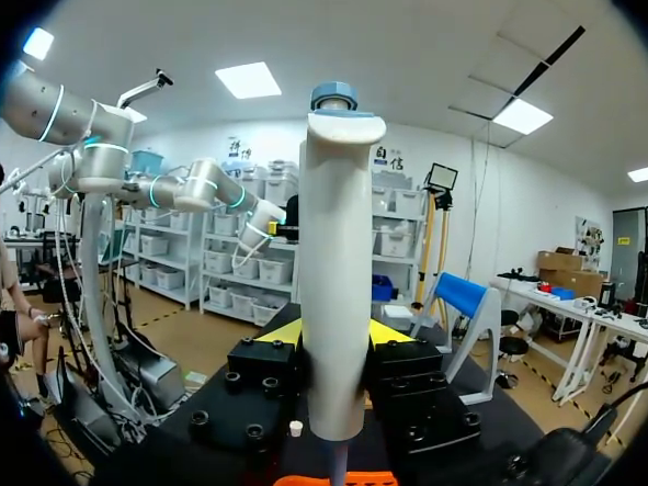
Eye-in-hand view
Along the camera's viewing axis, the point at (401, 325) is 824 millimeters out.
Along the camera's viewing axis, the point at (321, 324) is 84 millimeters out.
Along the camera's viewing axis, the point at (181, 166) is 2558 millimeters out.
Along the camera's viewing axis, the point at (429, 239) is 1946 millimeters out.
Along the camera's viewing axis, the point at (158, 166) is 2803 millimeters out.
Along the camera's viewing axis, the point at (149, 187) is 684 millimeters out.
